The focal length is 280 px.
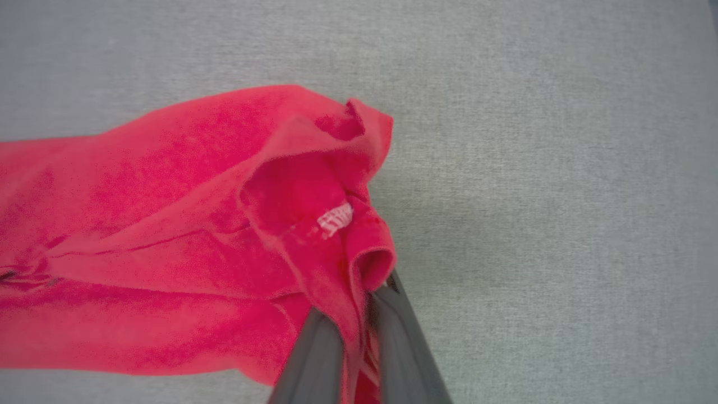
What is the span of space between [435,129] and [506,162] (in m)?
0.05

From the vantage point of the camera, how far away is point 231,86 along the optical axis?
0.548ft

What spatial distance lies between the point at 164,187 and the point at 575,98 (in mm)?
251

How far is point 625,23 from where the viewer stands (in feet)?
0.58

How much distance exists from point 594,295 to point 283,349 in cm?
17.8

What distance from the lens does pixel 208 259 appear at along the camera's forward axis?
145mm

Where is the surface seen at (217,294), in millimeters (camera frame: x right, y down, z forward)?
(-74, 50, 145)

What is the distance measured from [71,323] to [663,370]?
34.6cm

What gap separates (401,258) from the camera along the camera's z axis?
15.8cm

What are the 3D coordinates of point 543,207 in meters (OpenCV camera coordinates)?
(0.108, 0.005, 0.161)

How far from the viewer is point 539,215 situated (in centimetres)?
16.1

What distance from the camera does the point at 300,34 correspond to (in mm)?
172

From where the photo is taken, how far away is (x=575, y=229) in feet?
0.53

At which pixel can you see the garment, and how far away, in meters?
(184, 235), 0.147 meters

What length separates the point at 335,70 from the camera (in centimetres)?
16.9
